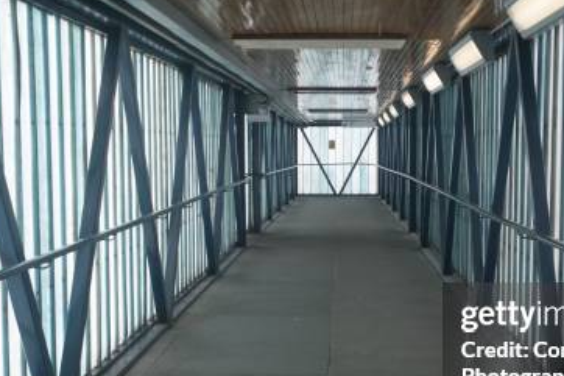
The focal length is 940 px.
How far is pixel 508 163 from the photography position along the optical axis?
24.7 ft

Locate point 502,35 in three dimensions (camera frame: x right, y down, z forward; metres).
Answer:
(1.92, -1.33, 8.18)

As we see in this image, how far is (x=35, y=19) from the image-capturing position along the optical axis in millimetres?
6031

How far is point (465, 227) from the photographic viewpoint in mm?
11635

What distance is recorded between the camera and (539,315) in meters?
6.39

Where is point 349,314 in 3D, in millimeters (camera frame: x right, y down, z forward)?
(674, 1257, 9339)

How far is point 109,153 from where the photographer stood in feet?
25.9

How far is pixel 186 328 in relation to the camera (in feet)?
28.9

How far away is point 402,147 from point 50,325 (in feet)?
52.4

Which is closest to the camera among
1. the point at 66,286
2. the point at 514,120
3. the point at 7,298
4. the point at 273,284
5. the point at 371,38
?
the point at 7,298

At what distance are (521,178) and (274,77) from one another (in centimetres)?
680

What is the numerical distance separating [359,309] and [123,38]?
392cm

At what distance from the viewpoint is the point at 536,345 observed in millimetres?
6758

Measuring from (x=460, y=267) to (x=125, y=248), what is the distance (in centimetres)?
504

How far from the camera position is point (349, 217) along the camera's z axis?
21953 millimetres

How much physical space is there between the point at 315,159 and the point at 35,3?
28.0 metres

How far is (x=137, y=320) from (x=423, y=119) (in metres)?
8.78

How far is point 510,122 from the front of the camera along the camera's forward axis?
7.29 m

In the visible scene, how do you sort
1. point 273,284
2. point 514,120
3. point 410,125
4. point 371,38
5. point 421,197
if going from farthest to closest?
point 410,125
point 421,197
point 273,284
point 371,38
point 514,120

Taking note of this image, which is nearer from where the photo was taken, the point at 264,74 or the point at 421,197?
the point at 264,74

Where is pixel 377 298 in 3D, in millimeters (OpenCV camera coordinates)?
(1047, 1210, 10245)
